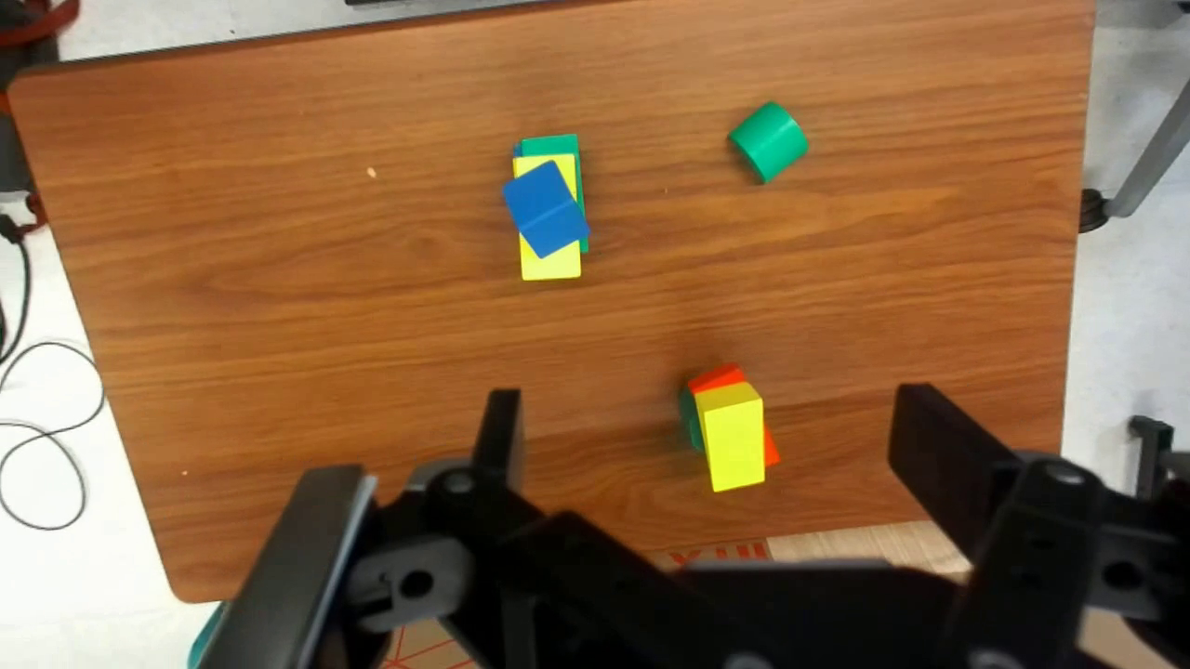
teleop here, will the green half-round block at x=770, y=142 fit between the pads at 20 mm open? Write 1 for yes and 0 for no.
0

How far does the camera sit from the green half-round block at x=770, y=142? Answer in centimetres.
38.4 cm

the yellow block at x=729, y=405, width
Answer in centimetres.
3.2 cm

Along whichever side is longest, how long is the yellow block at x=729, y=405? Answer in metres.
0.058 m

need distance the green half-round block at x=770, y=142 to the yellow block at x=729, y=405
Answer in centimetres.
15.1 cm

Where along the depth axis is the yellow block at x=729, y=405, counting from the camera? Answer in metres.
0.358 m

